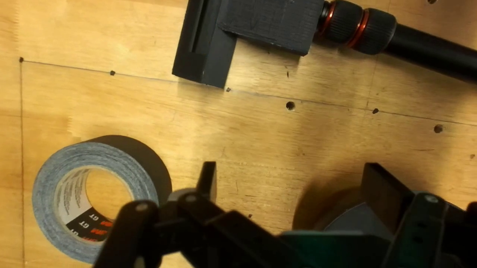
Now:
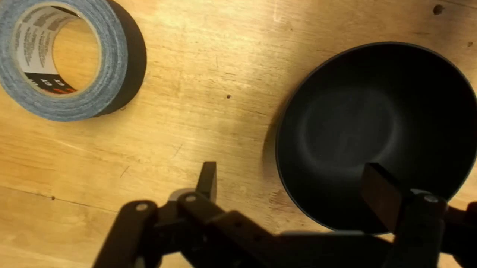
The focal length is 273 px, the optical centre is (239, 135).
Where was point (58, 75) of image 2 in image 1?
[92, 208]
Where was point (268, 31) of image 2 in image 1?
[282, 157]
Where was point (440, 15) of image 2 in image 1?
[441, 133]
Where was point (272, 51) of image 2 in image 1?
[287, 174]
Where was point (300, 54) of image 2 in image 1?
[314, 174]
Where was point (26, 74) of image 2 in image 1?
[67, 226]
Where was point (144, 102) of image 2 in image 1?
hidden
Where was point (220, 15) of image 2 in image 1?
[237, 146]
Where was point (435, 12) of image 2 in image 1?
[436, 131]
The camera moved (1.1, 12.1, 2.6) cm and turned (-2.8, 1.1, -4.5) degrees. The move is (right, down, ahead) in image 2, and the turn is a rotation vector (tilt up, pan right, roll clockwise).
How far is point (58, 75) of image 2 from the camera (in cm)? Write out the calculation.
Match in image 1: (92, 208)
Lens distortion: small
Corrected for the turn = (92, 208) rotated by (2.8, -1.1, 4.5) degrees = (82, 183)
Parallax in y = 183 - 75 = 108 px
Pixels from centre = 183 - 135 = 48 px
Depth = (focal length × move down - pixels from centre × move ahead) / parallax = (273 × 12.1 - 48 × 2.6) / 108 = (3303.3 - 124.8) / 108 = 3178.5 / 108 = 29.4 cm
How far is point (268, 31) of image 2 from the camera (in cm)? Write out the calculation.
Match in image 1: (282, 157)
Lens distortion: small
Corrected for the turn = (282, 157) rotated by (2.8, -1.1, 4.5) degrees = (275, 147)
Parallax in y = 147 - 31 = 116 px
Pixels from centre = 147 - 135 = 12 px
Depth = (focal length × move down - pixels from centre × move ahead) / parallax = (273 × 12.1 - 12 × 2.6) / 116 = (3303.3 - 31.2) / 116 = 3272.1 / 116 = 28.2 cm
